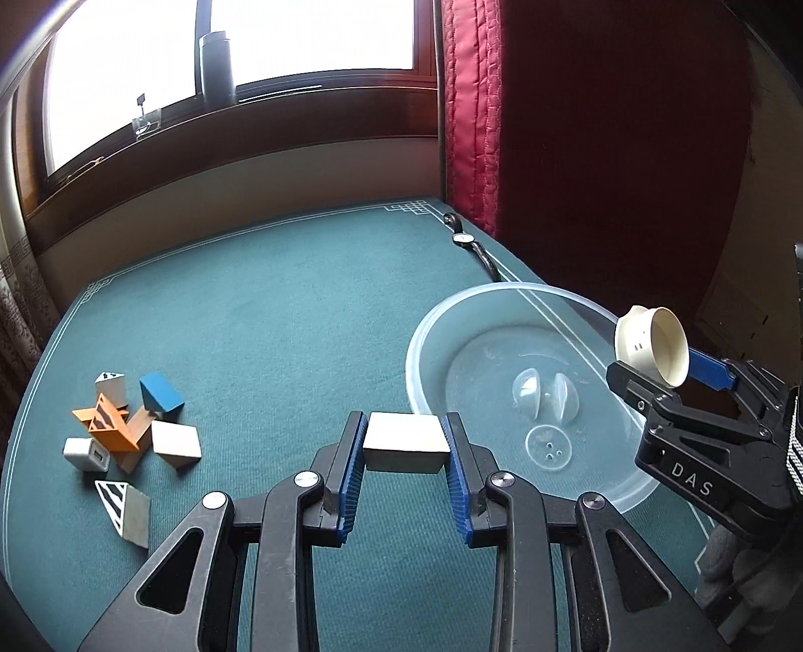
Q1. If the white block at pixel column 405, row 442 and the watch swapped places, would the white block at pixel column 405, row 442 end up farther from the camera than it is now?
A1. yes

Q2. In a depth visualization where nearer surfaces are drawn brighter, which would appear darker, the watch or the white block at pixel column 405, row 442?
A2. the watch

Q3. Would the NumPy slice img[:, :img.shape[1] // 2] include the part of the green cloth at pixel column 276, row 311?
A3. yes

